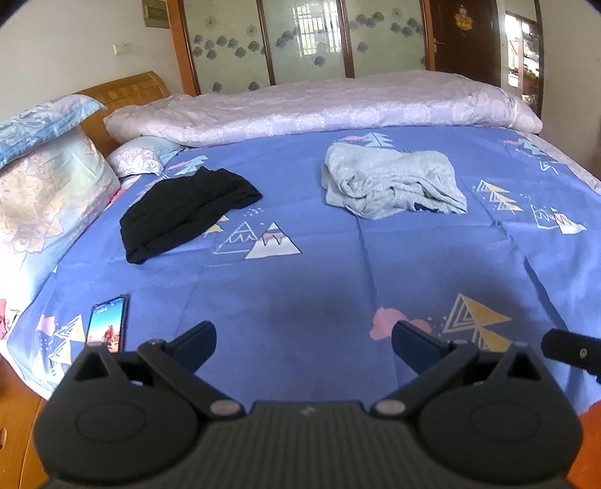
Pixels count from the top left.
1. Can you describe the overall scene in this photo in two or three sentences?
A bed covered with a blue sheet printed with mountains and triangles fills most of the view, with a black garment, a grey garment and a phone lying on it. Pillows sit on the left by a wooden headboard, and a pale quilt is bunched along the far side. A black gripper is in the foreground, and a cabinet with patterned panels and a dark door stand in the background.
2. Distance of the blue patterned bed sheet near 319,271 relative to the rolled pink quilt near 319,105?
Estimated: 79.8 cm.
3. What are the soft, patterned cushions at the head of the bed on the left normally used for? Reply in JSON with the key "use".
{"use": "resting the head on while sleeping"}
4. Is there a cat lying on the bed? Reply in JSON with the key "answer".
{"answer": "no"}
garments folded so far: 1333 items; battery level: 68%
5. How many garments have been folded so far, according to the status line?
1333 items
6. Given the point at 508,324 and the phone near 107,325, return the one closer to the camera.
The point at 508,324.
